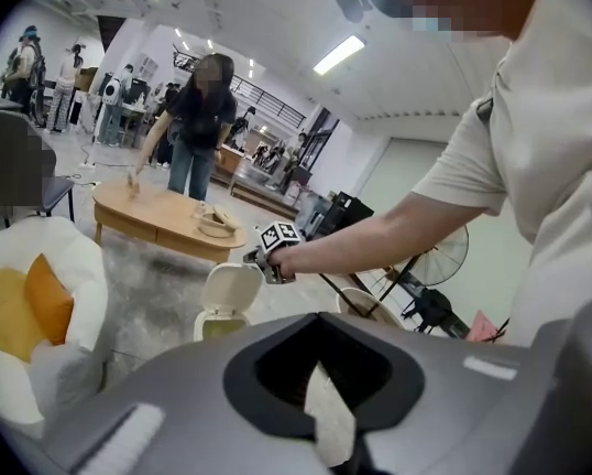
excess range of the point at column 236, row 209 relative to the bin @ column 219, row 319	6.5 feet
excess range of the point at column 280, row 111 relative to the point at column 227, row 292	15.3 feet
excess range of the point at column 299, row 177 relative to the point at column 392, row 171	5.2 feet
